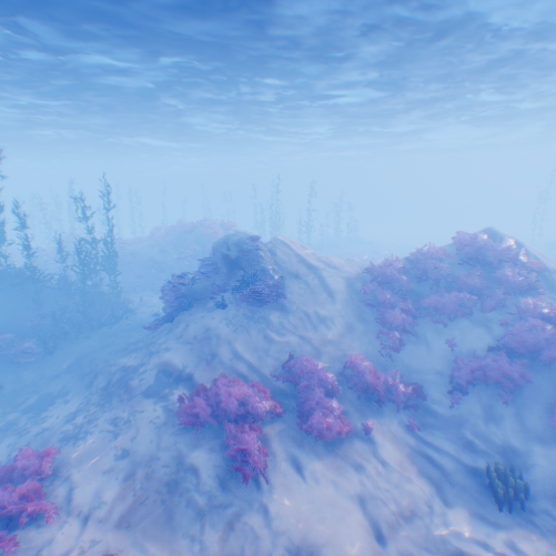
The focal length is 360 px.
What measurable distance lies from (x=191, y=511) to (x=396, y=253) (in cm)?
3472

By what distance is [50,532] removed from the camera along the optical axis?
23.5 feet

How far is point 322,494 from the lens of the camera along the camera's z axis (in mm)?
8205

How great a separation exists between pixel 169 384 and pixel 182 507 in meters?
3.86

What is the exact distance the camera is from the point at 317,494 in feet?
26.8

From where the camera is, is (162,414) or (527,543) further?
(162,414)

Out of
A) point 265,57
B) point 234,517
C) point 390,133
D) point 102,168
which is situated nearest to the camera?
point 234,517

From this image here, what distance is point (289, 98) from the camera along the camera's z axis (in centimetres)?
2351

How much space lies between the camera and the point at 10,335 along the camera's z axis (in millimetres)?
15437

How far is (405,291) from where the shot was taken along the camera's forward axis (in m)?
14.1

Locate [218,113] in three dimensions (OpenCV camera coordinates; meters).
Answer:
(-4.70, -12.80, 27.25)

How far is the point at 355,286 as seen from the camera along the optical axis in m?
14.4

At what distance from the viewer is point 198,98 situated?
74.8 feet

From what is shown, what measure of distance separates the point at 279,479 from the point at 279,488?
20cm

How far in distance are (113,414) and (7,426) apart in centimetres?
461

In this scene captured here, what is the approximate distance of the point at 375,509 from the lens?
8.20m

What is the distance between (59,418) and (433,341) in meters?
12.9

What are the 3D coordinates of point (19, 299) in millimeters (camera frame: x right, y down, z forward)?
(-12734, 1020, 17164)

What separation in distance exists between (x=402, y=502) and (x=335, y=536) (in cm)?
207

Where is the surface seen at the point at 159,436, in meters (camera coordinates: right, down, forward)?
(-3.07, 4.07, 9.16)

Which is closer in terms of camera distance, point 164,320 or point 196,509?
point 196,509

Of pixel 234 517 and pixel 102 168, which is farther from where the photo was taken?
pixel 102 168

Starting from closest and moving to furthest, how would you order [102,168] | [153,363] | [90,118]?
[153,363]
[90,118]
[102,168]
